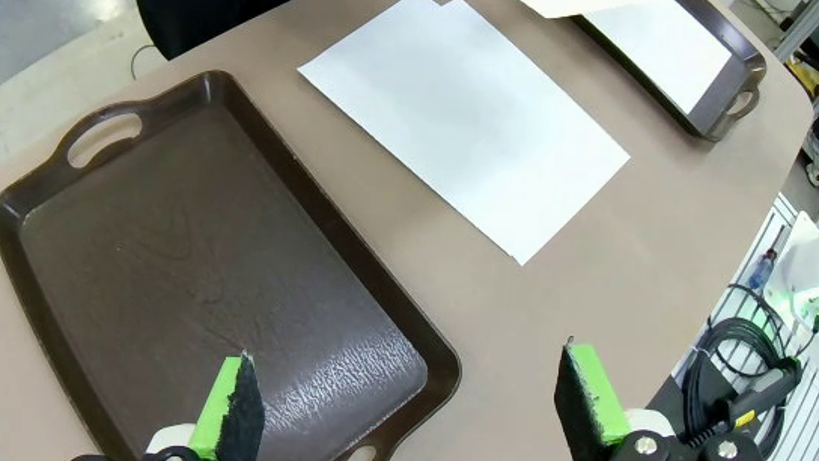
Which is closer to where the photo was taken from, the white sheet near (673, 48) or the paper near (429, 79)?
The nearer one is the paper.
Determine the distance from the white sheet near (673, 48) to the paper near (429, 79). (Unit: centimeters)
Just about 39.8 cm.
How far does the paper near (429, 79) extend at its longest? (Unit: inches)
12.7 in end to end.
